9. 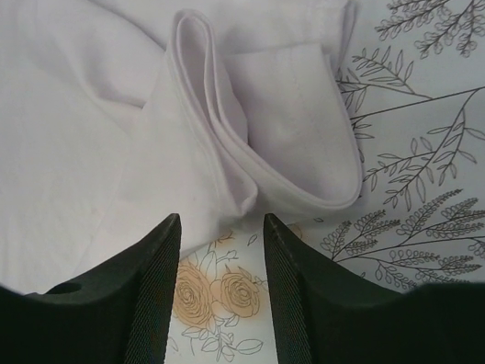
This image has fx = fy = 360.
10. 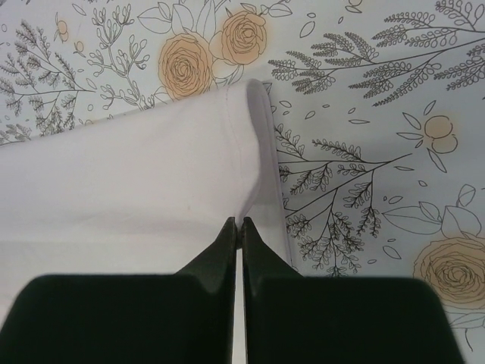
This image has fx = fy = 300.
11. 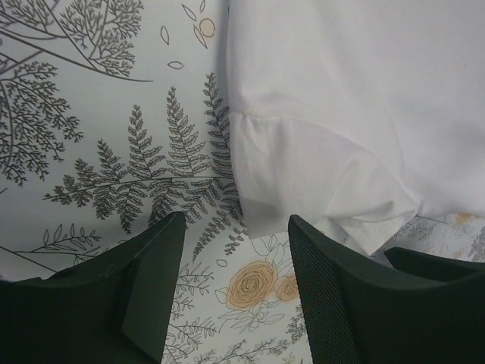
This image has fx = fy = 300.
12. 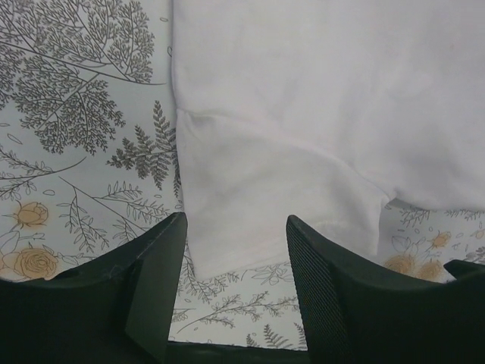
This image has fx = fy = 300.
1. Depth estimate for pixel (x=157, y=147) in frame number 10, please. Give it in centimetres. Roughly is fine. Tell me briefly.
20 centimetres from the camera.
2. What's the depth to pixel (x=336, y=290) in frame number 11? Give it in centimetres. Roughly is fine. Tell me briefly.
Depth: 8 centimetres.
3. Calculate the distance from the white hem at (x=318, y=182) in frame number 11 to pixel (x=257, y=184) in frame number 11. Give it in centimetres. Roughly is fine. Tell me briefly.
My estimate is 3 centimetres.
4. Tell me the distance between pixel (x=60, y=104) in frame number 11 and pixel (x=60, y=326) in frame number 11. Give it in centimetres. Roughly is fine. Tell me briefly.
About 9 centimetres apart.
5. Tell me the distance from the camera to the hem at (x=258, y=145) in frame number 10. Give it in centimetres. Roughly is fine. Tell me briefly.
That's 16 centimetres.
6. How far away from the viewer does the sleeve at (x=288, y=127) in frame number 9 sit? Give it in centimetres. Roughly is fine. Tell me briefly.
It's 16 centimetres away.
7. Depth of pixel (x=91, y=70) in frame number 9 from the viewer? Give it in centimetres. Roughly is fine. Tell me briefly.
Pixel (x=91, y=70) in frame number 9 sits about 21 centimetres away.
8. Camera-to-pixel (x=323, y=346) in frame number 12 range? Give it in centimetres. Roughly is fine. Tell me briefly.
Looks like 8 centimetres.
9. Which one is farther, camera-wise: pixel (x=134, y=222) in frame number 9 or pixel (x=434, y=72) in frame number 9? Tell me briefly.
Pixel (x=134, y=222) in frame number 9 is further away.
